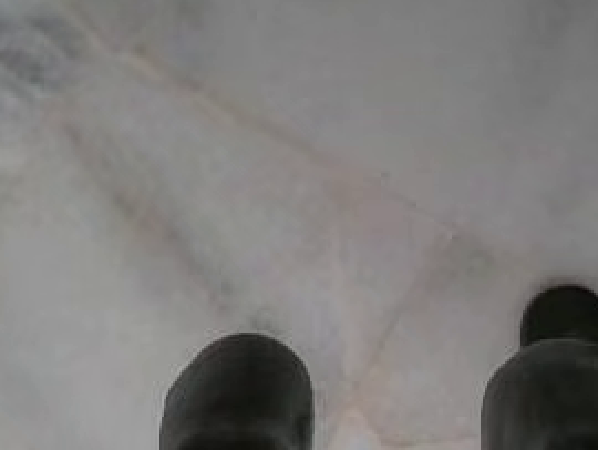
Q: Range to the spot at <176, 96>? Roughly is fine.
A: 64 cm.
Q: Between the spot at <89, 191> and the spot at <548, 289>, what's the distance? Roughly is fine.
A: Looks like 32 cm.
Q: Work out how far the spot at <118, 78> is from the spot at <176, 96>. Roughly is fine.
A: Roughly 4 cm.
Q: Tell me the distance from the viewpoint to the spot at <348, 158>. Roughly is fine.
A: It's about 61 cm away.
Q: What's the distance to the spot at <118, 78> from the camera position? Roughly is fine.
A: Estimated at 65 cm.
Q: How much distance separates the camera from the spot at <501, 23>? Roughly is fine.
A: Around 61 cm.
Q: Range to the spot at <388, 56>? Roughly is fine.
A: The depth is 62 cm.
Q: What is the true 3D distance from the spot at <348, 158> to the spot at <501, 23>? Roughly is fine.
A: My estimate is 13 cm.
